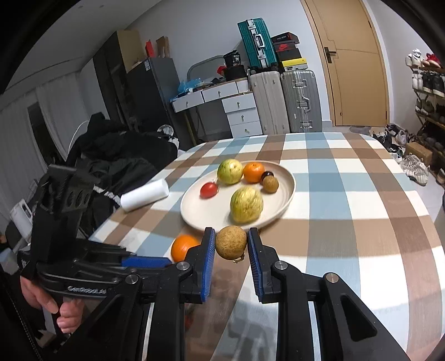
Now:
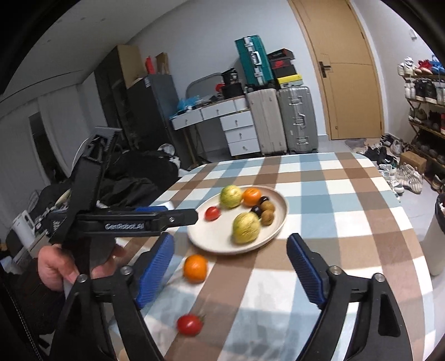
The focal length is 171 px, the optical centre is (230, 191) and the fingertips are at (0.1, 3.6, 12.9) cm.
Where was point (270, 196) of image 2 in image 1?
[274, 172]
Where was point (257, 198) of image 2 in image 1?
[260, 173]
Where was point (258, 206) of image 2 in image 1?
[261, 182]
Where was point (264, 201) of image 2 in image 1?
[267, 176]
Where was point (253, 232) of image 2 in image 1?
[255, 209]
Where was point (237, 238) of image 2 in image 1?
[236, 216]
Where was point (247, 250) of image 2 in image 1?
[248, 229]
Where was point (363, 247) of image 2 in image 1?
[380, 231]
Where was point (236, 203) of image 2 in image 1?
[236, 179]
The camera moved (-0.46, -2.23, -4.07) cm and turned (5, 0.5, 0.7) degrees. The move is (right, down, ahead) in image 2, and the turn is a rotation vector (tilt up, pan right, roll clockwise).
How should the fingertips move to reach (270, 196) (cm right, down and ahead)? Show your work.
Same point in image 1: (274, 172)
Lens distortion: small
With the camera's turn undone = (274, 172) rotated by (-5, -0.5, -0.7) degrees = (272, 187)
Parallax in y = 187 - 196 = -9 px, too small to triangulate
Depth ≈ 37.9 cm
Right of the camera = (x - centre x) · depth / focal length = (270 - 230) · 37.9 / 171 = 8.9 cm
Down from the camera = (y - centre y) · depth / focal length = (196 - 191) · 37.9 / 171 = 1.1 cm
Offset = (right, down, depth) - fingertips = (8.9, 1.1, 37.9) - (0.1, 3.6, 12.9) = (8.8, -2.5, 25.0) cm
Would the fingertips close on that exact spot? no
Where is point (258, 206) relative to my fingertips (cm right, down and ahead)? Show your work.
Same point in image 1: (261, 182)
Lens distortion: too large to triangulate
Depth ≈ 33.0 cm
Right of the camera = (x - centre x) · depth / focal length = (258 - 230) · 33.0 / 171 = 5.4 cm
Down from the camera = (y - centre y) · depth / focal length = (206 - 191) · 33.0 / 171 = 2.9 cm
Offset = (right, down, depth) - fingertips = (5.4, 2.9, 33.0) - (0.1, 3.6, 12.9) = (5.3, -0.7, 20.1) cm
Would the fingertips close on that exact spot? no
